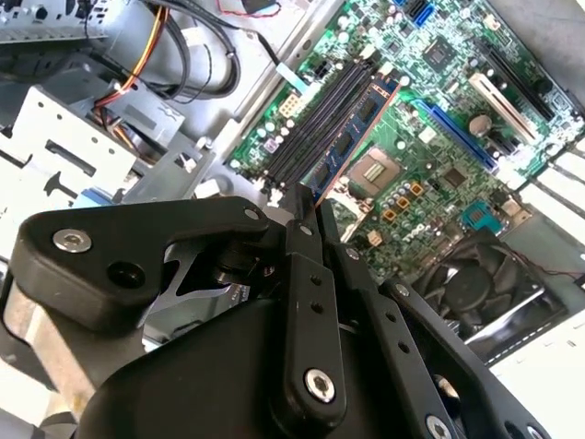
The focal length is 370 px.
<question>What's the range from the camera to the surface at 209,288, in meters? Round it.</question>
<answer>0.11 m</answer>
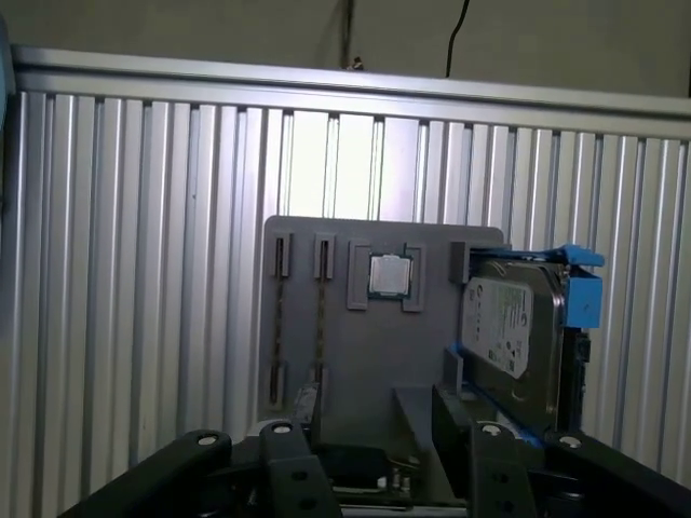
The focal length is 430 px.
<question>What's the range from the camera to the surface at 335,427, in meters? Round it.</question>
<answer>0.37 m</answer>
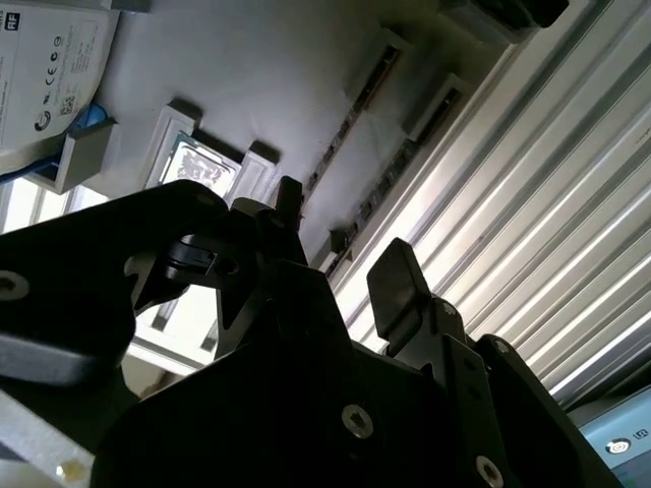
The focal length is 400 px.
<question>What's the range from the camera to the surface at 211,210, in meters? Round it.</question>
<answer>0.10 m</answer>
